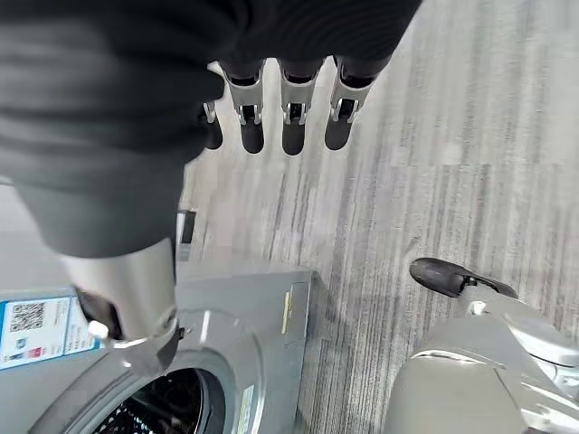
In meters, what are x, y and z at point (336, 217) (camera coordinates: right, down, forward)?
(0.164, -0.038, 0.759)

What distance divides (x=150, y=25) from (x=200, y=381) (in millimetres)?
542

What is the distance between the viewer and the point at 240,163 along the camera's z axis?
3.196 feet

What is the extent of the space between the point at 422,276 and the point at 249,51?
0.644 metres

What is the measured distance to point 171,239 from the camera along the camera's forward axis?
0.071 meters

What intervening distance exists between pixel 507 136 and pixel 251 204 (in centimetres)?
65.9

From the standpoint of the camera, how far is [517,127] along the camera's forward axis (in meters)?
0.577

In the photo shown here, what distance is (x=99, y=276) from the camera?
6.1 cm

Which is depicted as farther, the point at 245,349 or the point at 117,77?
the point at 245,349

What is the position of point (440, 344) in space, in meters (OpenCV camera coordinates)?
(0.130, 0.089, 0.226)

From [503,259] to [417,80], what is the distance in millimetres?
454

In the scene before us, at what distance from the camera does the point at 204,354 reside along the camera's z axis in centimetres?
45.4

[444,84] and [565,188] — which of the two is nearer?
[565,188]

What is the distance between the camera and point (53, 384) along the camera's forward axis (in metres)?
0.290

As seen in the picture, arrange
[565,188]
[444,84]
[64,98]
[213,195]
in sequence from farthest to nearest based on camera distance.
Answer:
1. [213,195]
2. [444,84]
3. [565,188]
4. [64,98]

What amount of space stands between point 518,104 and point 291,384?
0.793 m

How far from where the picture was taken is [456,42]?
657mm

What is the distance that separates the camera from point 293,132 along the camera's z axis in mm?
171

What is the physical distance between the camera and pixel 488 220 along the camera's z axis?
1.916ft

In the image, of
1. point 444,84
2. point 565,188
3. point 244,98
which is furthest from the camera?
point 444,84

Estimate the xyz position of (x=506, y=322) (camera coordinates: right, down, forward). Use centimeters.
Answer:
(25.3, 10.0, 31.3)

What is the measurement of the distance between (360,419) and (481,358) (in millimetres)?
591

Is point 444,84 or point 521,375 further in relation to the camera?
point 444,84
